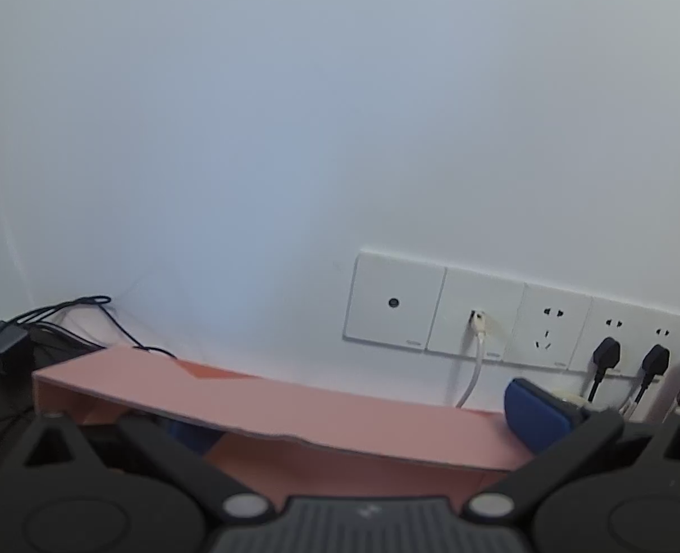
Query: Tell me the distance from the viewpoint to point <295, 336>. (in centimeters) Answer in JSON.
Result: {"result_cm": 42.8}
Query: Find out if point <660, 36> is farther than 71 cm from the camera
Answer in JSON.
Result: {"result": false}
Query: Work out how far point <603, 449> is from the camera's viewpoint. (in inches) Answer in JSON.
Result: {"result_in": 2.7}
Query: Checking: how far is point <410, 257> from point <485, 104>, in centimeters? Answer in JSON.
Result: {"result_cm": 16.4}
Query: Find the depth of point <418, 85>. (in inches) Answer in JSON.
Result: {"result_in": 13.6}
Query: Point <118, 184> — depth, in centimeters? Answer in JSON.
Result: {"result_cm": 39.2}
